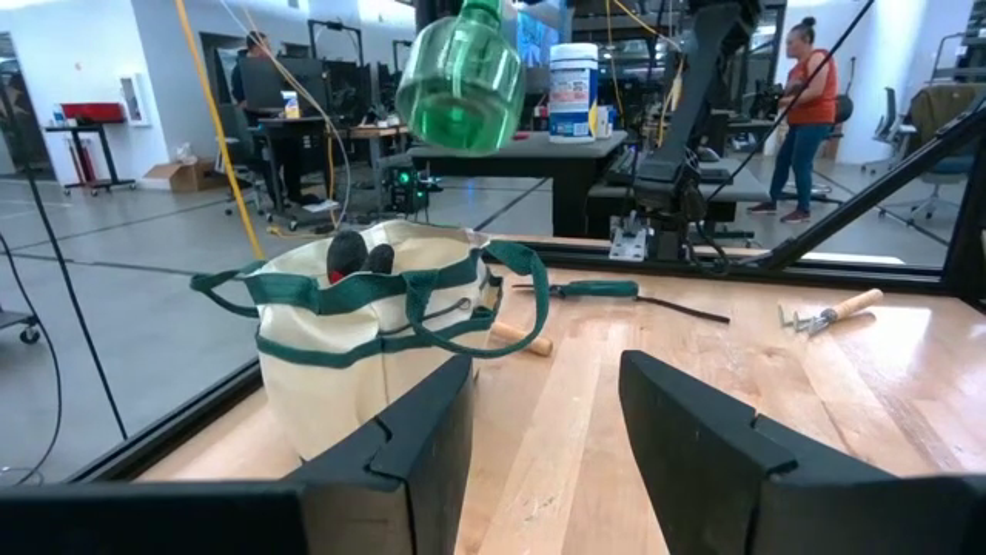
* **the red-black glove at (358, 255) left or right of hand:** left
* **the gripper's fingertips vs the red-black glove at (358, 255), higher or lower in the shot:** lower
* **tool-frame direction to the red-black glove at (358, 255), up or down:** down
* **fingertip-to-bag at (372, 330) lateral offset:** 0.091 m to the left
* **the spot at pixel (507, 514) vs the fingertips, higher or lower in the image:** lower
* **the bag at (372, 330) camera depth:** 0.321 m
